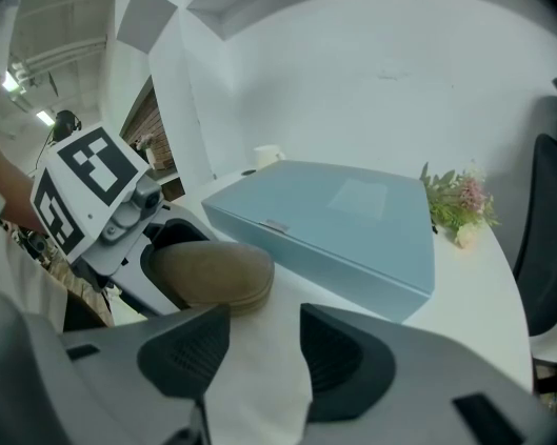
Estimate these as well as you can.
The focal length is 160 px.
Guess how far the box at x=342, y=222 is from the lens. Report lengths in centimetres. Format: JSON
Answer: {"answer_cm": 18.4}
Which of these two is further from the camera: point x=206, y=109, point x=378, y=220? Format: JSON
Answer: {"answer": "point x=206, y=109"}
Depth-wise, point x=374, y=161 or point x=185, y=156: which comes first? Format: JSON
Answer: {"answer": "point x=374, y=161"}
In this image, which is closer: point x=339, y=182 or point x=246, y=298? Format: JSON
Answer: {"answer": "point x=246, y=298"}
